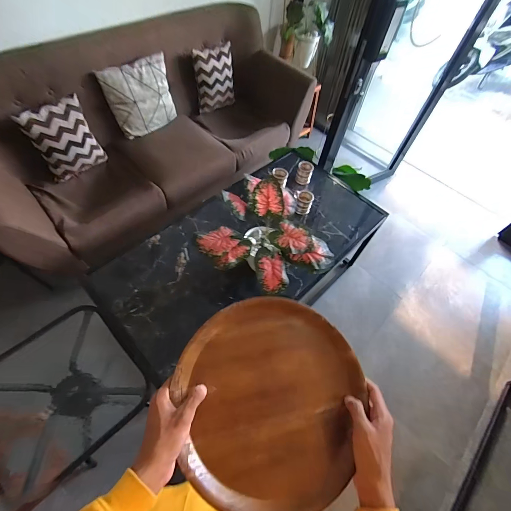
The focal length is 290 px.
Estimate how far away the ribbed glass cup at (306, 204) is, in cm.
134.9
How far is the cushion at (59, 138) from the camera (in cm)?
140.3
